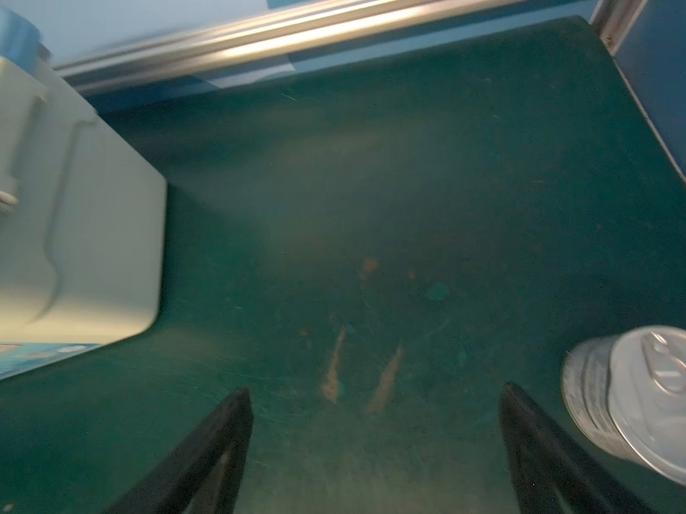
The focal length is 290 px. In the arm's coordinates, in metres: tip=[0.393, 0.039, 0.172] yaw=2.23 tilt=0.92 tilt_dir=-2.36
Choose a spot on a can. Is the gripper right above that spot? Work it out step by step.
Can: pixel (676, 409)
Going straight down, the gripper lands at: (396, 390)
Offset right in the picture ≈ 0.157 m
Offset up in the picture ≈ -0.009 m
Picture right, in the arm's axes = (cos(yaw), sin(yaw)) = (cos(2.23), sin(2.23)) = (-0.612, 0.790)
Picture up, in the arm's axes = (-sin(yaw), cos(yaw)) = (-0.790, -0.612)
Move = offset right × picture right + offset up × picture up = 0.157 × (-0.612, 0.790) + (-0.009) × (-0.790, -0.612) = (-0.089, 0.130) m
New position = tip + move = (0.393, 0.039) + (-0.089, 0.130) = (0.304, 0.169) m
Distance to move = √((-0.089)² + 0.130²) = 0.158 m
Lined up (within 0.02 m)? 0.158 ≥ 0.02, so no
